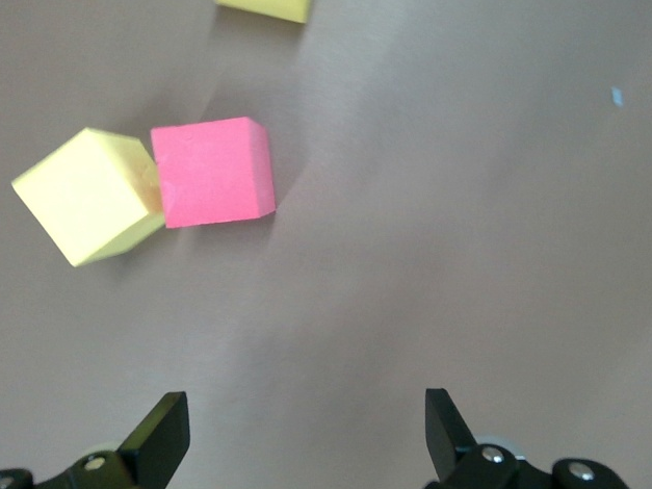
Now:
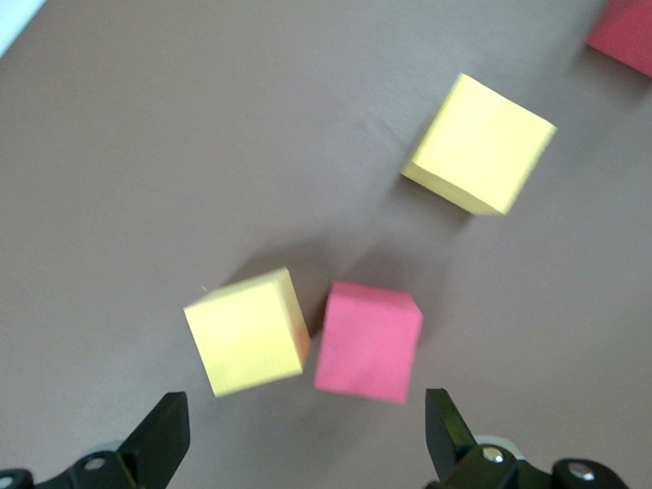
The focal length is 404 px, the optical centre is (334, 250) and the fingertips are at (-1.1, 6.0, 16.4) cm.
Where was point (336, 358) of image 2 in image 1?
[177, 190]
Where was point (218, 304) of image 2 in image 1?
[44, 168]
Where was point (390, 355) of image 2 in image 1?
[232, 172]
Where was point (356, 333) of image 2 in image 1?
[190, 159]
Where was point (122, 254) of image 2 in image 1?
out of view
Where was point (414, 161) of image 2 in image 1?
out of view
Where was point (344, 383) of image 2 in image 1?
[195, 213]
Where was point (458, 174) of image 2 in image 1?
out of view
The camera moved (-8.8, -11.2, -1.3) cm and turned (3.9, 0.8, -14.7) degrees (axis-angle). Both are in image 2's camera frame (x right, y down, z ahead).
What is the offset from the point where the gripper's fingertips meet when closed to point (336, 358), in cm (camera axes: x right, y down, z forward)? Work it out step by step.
Match in image 1: (177, 190)
Lens distortion: small
With the camera's turn undone = (177, 190) rotated by (-3.9, -0.8, 14.7) degrees = (189, 179)
Shift in y = 179 - 358 = -179 px
Pixels from centre = 179 - 250 = -71 px
Depth = (focal length * move down - pixels from centre * move ahead) / shift = (404 * (-11.2) - (-71) * (-1.3)) / (-179) = (-4524.8 - 92.3) / (-179) = -4617.1 / (-179) = 25.8 cm
Right of the camera = (x - centre x) * depth / focal length = (336 - 334) * 25.8 / 404 = 0.1 cm
Down from the camera = (y - centre y) * depth / focal length = (358 - 250) * 25.8 / 404 = 6.9 cm
Offset = (right, down, depth) - fingertips = (0.1, 6.9, 25.8) - (-1.1, 6.0, 16.4) = (1.2, 0.9, 9.4) cm
Between the fingers? no
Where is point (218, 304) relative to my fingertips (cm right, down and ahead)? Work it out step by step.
Match in image 1: (44, 168)
Lens distortion: small
With the camera's turn undone = (44, 168) rotated by (-3.9, -0.8, 14.7) degrees = (67, 125)
Shift in y = 125 - 304 = -179 px
Pixels from centre = 125 - 250 = -125 px
Depth = (focal length * move down - pixels from centre * move ahead) / shift = (404 * (-11.2) - (-125) * (-1.3)) / (-179) = (-4524.8 - 162.5) / (-179) = -4687.3 / (-179) = 26.2 cm
Right of the camera = (x - centre x) * depth / focal length = (218 - 334) * 26.2 / 404 = -7.5 cm
Down from the camera = (y - centre y) * depth / focal length = (304 - 250) * 26.2 / 404 = 3.5 cm
Offset = (right, down, depth) - fingertips = (-7.5, 3.5, 26.2) - (-1.1, 6.0, 16.4) = (-6.4, -2.5, 9.8) cm
Between the fingers? no
